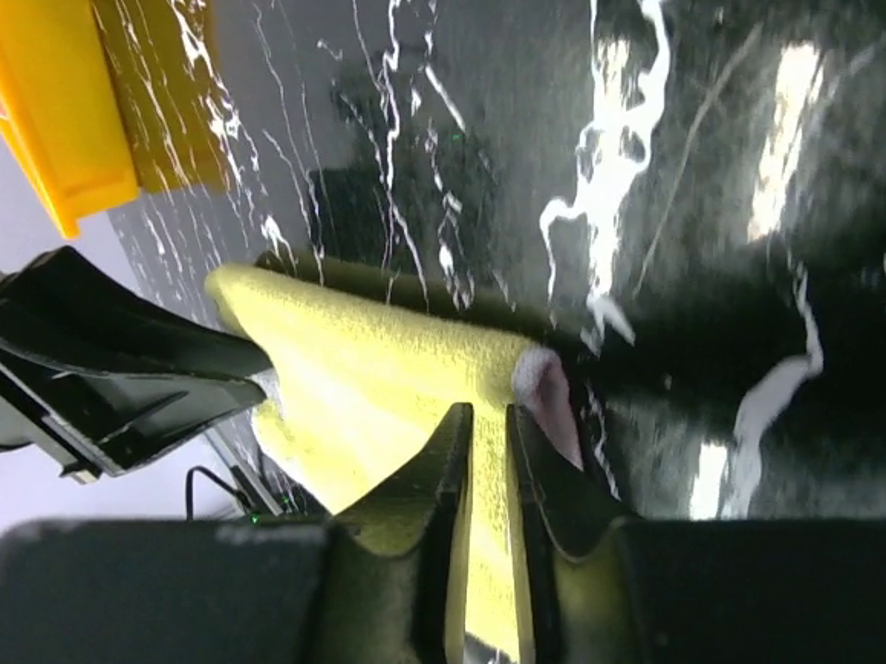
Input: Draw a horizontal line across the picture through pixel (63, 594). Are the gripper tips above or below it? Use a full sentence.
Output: In the picture, the gripper tips are above pixel (63, 594).
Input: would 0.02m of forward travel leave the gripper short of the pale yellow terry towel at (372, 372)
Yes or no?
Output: Yes.
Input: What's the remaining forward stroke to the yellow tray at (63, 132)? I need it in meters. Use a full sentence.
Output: Only counting the approach direction, the yellow tray at (63, 132) is forward of the fingertip plane by 0.266m.
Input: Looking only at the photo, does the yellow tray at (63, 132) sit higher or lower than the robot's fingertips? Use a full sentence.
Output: The yellow tray at (63, 132) is higher in the photo.
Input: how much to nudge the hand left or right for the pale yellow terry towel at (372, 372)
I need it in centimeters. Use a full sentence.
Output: Seen from the wrist camera, the pale yellow terry towel at (372, 372) is offset from the fingertips by 3.9cm left.
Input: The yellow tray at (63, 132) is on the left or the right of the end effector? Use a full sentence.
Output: Relative to my fingers, the yellow tray at (63, 132) is on my left.
